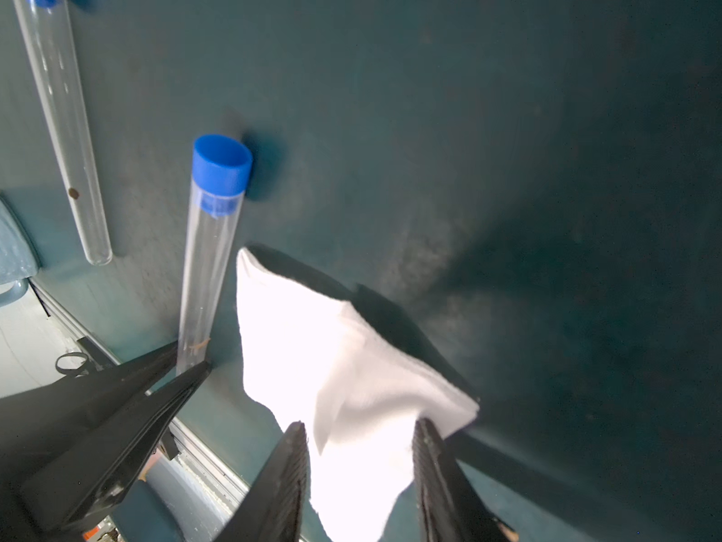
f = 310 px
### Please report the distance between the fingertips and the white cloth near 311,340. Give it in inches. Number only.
1.3

